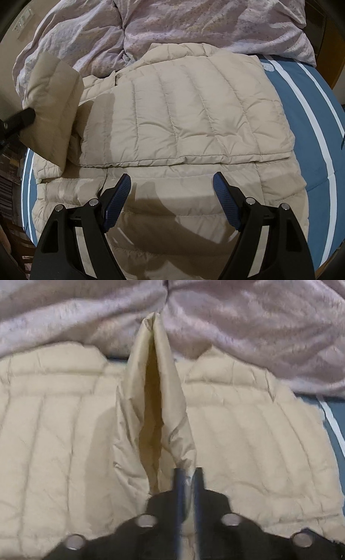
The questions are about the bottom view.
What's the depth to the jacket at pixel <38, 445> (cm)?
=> I'd estimate 21.2 cm.
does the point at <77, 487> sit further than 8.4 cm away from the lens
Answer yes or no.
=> Yes
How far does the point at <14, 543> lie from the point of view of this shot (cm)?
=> The depth is 15.4 cm.
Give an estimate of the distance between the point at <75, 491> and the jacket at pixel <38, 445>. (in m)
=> About 0.066 m apart.
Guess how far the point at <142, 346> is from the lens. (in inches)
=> 6.0 in from the camera.
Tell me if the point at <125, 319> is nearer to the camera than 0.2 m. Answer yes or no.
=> No
